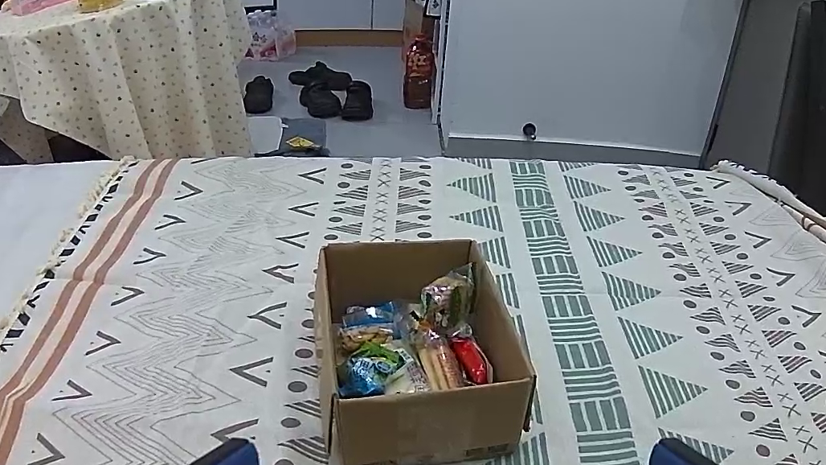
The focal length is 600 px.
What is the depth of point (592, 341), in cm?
62.3
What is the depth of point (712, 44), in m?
1.705
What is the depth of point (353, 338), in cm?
55.4
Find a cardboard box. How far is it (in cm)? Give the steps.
Location: (382, 433)
Opposite edges: (320, 360), (521, 342)
Apparent span = √((521 − 320)² + (360 − 342)²) = 202 px
True span ≈ 16.2 cm
Depth = focal length × true span / apparent span = 600 × 16.2 / 202 = 48.1 cm
